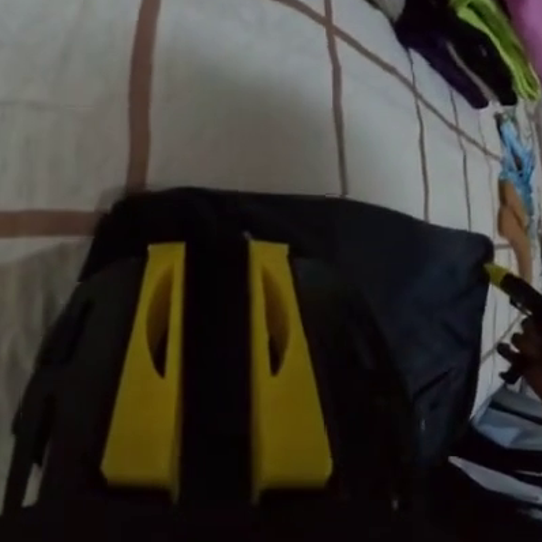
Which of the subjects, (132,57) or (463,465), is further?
(463,465)

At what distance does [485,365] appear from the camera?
0.75 meters

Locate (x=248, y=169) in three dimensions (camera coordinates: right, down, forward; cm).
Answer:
(-1.4, -6.9, 25.4)

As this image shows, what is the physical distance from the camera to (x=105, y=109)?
18.0cm

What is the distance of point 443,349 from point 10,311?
50.5 cm

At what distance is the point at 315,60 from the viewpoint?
31.4cm

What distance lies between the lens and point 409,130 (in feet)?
1.47

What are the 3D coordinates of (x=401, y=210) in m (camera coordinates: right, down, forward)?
(0.148, -0.066, 0.421)

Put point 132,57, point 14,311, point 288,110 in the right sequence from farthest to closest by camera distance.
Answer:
point 288,110 > point 132,57 > point 14,311

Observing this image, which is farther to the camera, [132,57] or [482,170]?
[482,170]

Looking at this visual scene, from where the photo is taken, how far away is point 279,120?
0.28 m

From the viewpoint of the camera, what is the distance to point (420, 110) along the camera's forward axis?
1.586 feet

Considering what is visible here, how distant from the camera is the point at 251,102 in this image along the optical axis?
0.26 m

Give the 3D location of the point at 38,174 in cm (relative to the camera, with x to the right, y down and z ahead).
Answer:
(-11.0, -4.6, 15.6)

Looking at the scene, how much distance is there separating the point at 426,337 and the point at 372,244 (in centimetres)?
18.4

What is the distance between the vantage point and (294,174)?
0.29 meters

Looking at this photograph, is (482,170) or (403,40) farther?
(482,170)

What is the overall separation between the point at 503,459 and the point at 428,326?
635 mm

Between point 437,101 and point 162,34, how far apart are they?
0.49 m

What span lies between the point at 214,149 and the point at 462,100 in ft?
2.12

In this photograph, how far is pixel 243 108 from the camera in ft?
0.83

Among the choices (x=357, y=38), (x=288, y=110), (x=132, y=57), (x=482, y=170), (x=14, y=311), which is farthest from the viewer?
(x=482, y=170)
